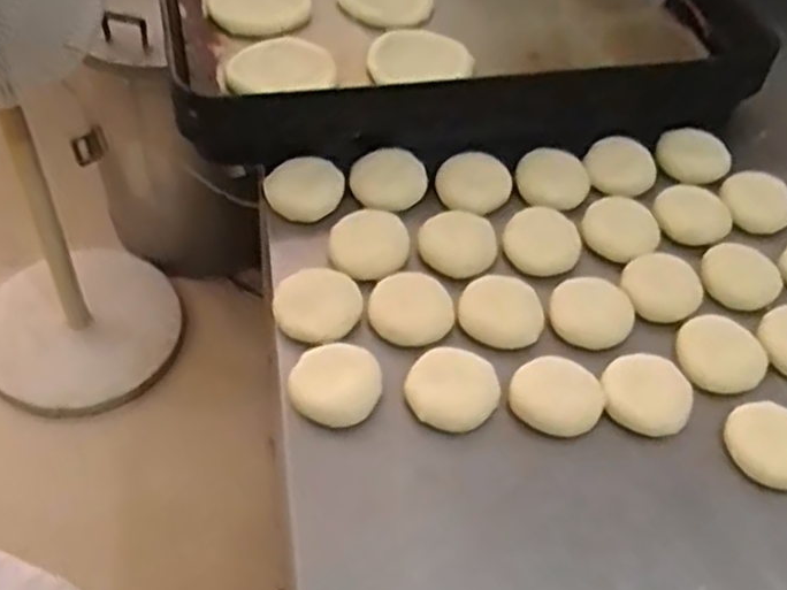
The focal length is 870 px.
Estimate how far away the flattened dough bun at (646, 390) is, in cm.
67.4
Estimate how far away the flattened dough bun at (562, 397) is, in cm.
66.5
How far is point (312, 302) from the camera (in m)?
0.685
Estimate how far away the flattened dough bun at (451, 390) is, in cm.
65.7
